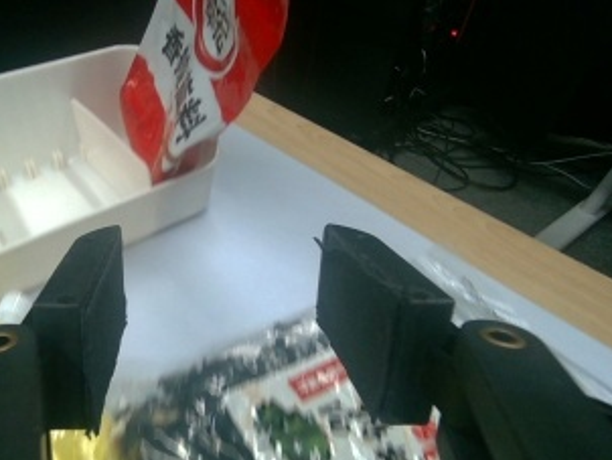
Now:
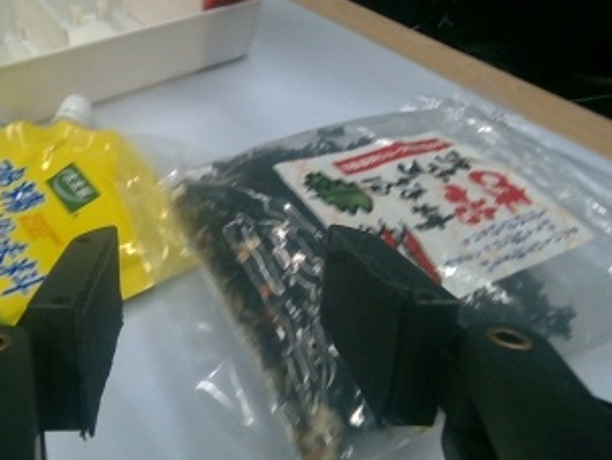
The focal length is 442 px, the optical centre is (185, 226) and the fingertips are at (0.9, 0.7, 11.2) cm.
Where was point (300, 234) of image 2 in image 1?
out of view
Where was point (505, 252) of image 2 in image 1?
out of view
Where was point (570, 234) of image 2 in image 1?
out of view
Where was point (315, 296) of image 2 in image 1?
out of view
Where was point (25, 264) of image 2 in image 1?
out of view
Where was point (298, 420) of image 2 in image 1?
out of view
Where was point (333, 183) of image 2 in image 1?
[287, 417]
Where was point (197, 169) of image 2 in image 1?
[141, 390]
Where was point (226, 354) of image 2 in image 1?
out of view
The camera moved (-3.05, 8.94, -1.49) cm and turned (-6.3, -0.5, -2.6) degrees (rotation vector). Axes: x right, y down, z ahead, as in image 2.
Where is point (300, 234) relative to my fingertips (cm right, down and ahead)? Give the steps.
In image 1: out of view, so can't triangulate
Depth ~ 20.1 cm
Right of the camera = (x - centre x) * depth / focal length = (300 - 185) * 20.1 / 442 = 5.2 cm
Down from the camera = (y - centre y) * depth / focal length = (234 - 226) * 20.1 / 442 = 0.4 cm
Offset = (right, down, depth) - fingertips = (5.2, 0.4, 20.1) - (0.9, 0.7, 11.2) = (4.3, -0.3, 8.9) cm
Between the fingers? no
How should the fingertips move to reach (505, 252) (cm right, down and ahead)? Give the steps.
In image 1: out of view, so can't triangulate
Depth ~ 19.8 cm
Right of the camera ~ 14.5 cm
Down from the camera ~ 1.2 cm
Offset = (right, down, depth) - fingertips = (14.5, 1.2, 19.8) - (0.9, 0.7, 11.2) = (13.6, 0.5, 8.6) cm
Between the fingers? no
